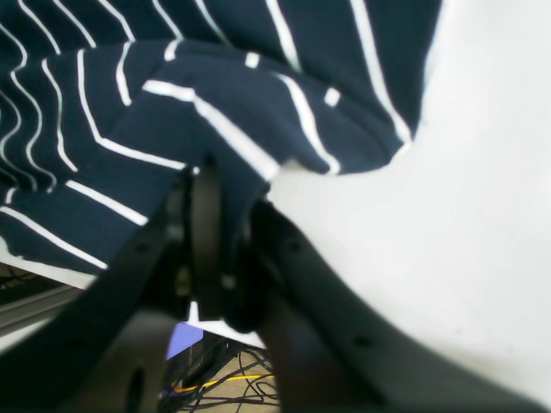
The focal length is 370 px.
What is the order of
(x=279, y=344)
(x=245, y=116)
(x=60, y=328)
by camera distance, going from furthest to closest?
(x=245, y=116)
(x=279, y=344)
(x=60, y=328)

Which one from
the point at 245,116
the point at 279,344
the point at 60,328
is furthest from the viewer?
the point at 245,116

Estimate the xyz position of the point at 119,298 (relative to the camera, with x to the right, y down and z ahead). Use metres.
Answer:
(-0.030, 0.017, 0.065)

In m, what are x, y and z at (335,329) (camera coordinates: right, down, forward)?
(0.010, 0.021, 0.063)

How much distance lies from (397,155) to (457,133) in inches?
0.72

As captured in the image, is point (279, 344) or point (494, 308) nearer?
point (279, 344)

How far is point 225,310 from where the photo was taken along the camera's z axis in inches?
3.90

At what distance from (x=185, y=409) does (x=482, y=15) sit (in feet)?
2.92

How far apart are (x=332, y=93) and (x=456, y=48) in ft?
0.13

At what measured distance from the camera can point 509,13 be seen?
11.6 centimetres

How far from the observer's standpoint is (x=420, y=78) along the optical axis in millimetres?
116

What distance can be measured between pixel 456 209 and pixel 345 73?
0.183 ft

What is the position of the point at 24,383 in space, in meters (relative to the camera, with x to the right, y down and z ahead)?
(-0.035, 0.024, 0.045)

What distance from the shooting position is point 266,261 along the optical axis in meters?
0.09

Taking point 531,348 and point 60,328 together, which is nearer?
point 60,328

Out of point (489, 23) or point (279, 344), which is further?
point (489, 23)

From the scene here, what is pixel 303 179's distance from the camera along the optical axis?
14.4 cm

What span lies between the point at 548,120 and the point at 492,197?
25mm

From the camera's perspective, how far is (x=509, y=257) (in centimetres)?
12.2

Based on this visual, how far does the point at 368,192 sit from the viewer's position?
0.445 ft

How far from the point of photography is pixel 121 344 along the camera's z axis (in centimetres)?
5.8

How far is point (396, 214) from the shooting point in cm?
13.3
